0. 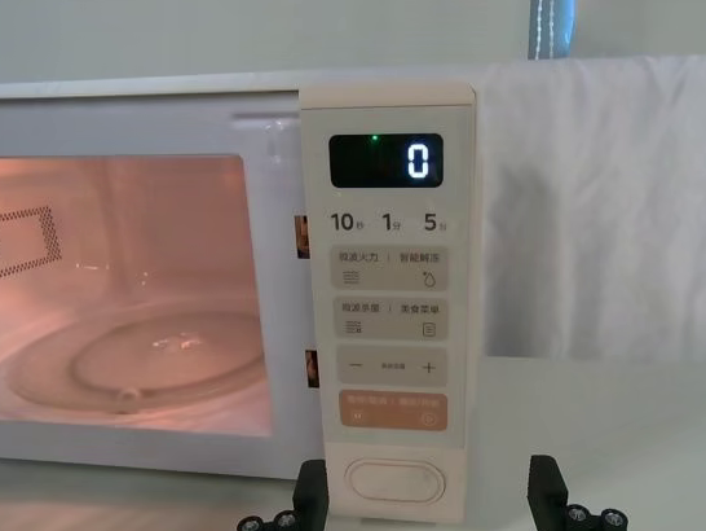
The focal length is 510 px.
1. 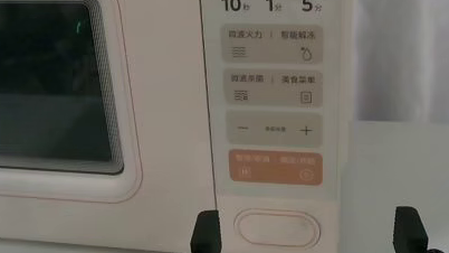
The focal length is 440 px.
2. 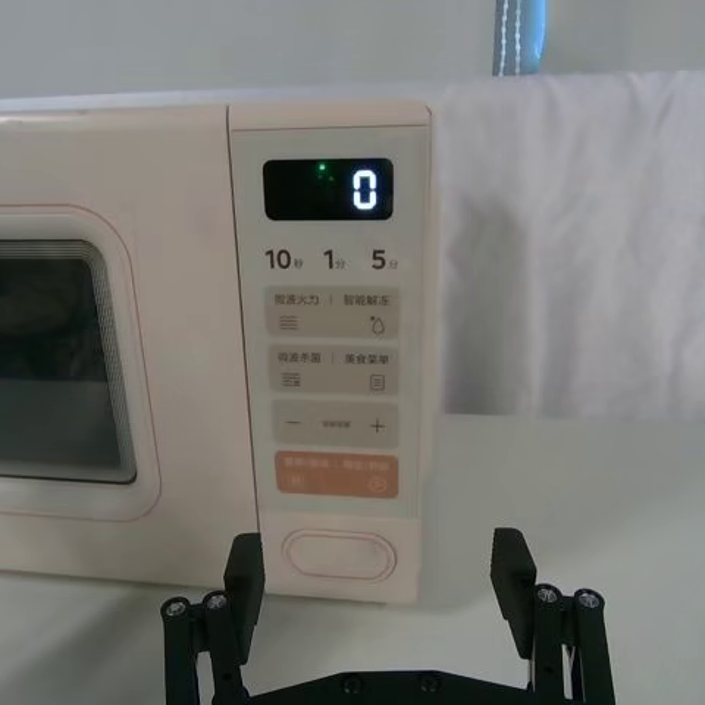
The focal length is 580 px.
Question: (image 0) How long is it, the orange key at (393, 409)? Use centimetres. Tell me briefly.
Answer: Along its longest axis, the orange key at (393, 409) measures 5.9 centimeters.

